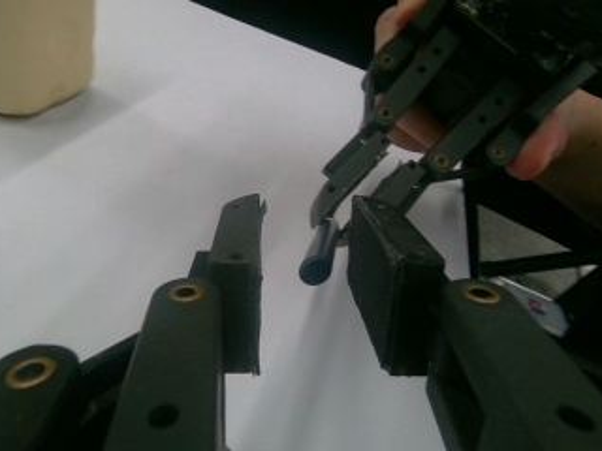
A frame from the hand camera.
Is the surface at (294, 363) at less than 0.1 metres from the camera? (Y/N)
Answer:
N
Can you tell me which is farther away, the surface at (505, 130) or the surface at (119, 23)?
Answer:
The surface at (119, 23)
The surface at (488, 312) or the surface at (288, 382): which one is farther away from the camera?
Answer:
The surface at (288, 382)
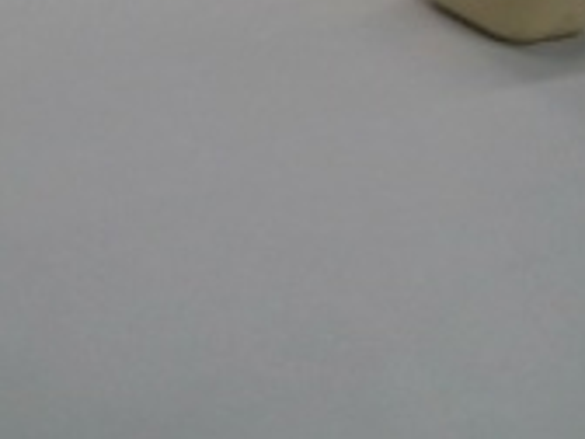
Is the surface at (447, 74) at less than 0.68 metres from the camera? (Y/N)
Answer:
Y
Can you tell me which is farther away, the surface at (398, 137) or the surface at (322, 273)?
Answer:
The surface at (398, 137)
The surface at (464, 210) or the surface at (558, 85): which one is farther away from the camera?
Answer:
The surface at (558, 85)
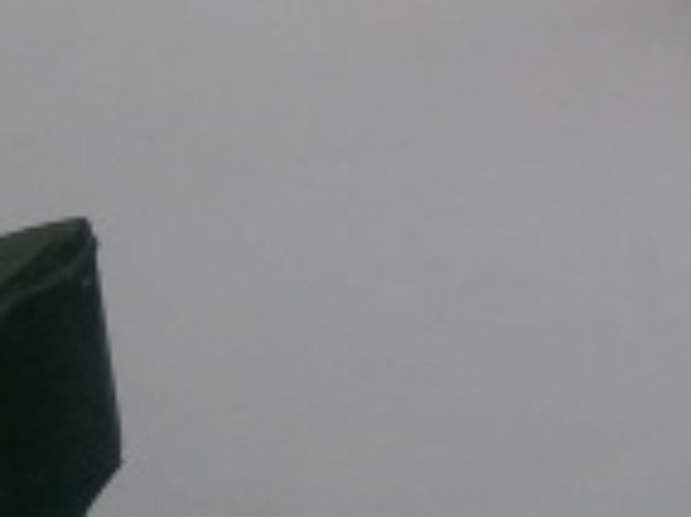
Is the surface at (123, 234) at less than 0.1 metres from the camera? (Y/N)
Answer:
N
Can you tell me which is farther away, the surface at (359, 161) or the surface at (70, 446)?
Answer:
The surface at (359, 161)
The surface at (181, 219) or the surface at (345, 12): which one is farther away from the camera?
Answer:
The surface at (345, 12)
